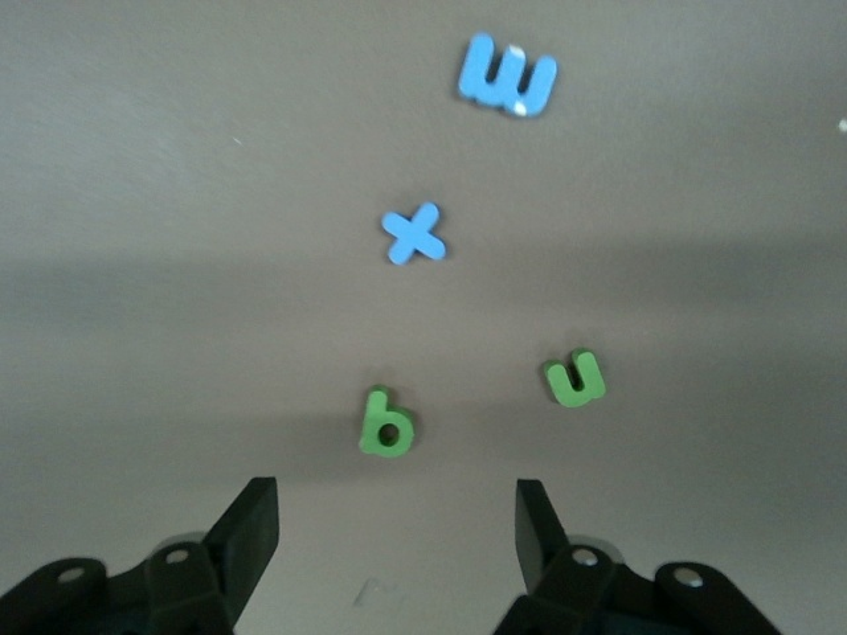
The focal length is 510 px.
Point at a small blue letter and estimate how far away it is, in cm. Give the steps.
Position in the image: (498, 93)
Edge pixels: (496, 107), (517, 47)
Span in pixels = √((517 - 496)² + (107 - 47)²) = 64 px
Physical span ≈ 2.4 cm
Depth = focal length × physical span / span in pixels = 510 × 2.4 / 64 = 19.1 cm
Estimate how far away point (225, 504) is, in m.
0.256
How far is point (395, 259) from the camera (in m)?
0.223
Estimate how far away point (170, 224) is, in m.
0.224
